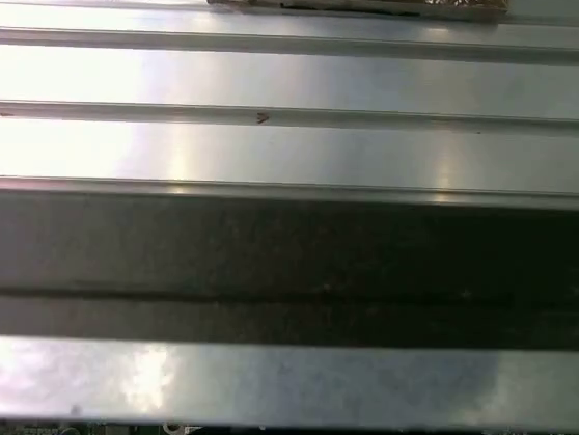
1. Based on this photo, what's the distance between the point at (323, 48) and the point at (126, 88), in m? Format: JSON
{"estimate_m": 0.107}
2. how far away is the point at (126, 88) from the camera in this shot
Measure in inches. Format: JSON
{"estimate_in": 8.6}
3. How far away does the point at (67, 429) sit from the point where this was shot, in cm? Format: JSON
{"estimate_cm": 17.2}
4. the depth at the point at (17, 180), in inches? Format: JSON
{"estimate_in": 8.5}
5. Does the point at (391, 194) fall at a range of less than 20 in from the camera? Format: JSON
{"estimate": true}
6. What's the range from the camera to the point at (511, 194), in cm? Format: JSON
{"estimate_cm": 21.6}
